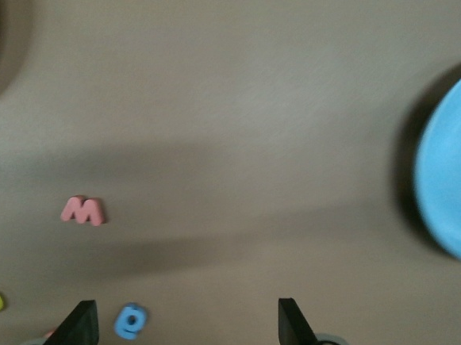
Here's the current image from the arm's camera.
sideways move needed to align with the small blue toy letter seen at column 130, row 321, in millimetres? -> 65 millimetres to the left
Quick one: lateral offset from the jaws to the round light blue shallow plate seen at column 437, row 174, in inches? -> 8.6 inches to the right
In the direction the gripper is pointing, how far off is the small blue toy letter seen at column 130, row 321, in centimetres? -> around 12.8 centimetres
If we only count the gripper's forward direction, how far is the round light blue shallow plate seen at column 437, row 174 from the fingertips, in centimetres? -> around 11.8 centimetres
